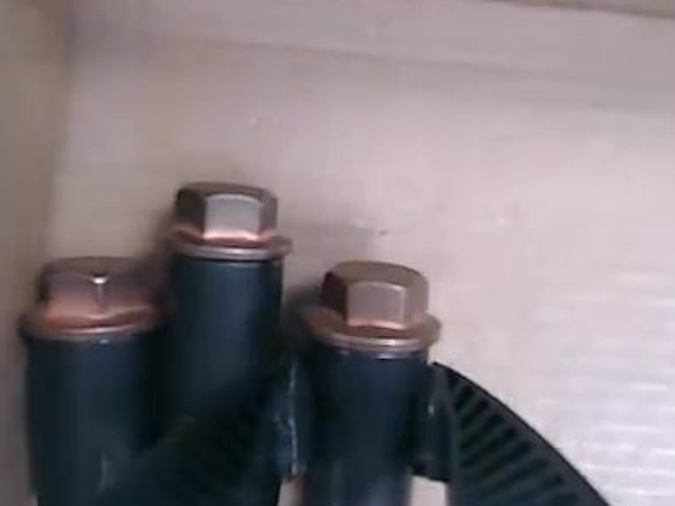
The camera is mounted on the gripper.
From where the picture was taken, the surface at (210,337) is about 115 millimetres away.
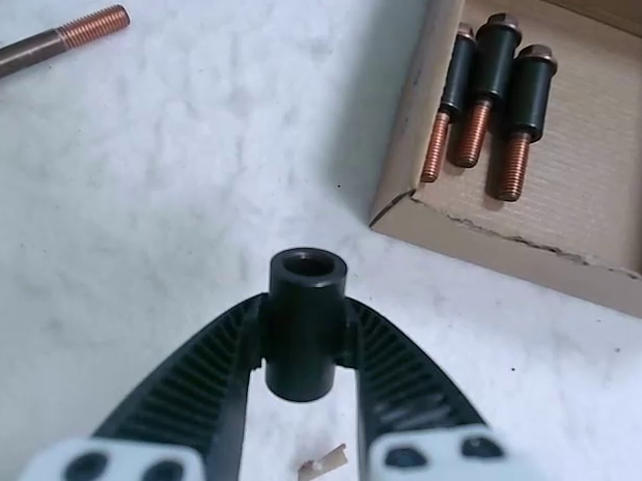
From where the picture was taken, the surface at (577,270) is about 173 millimetres away.
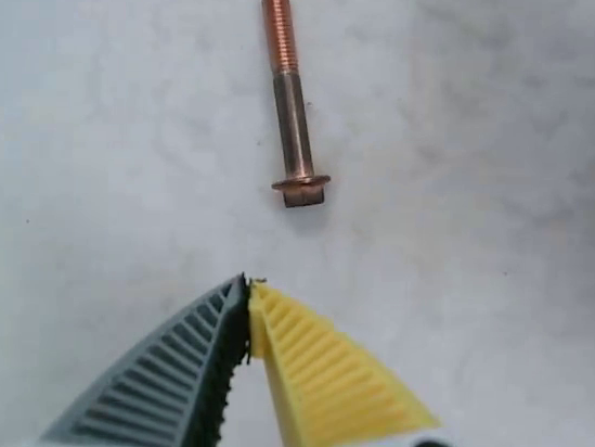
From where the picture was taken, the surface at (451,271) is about 178 millimetres away.
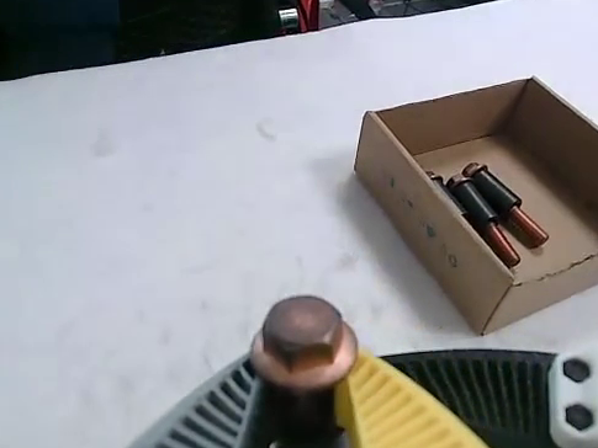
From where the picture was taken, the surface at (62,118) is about 426 millimetres away.
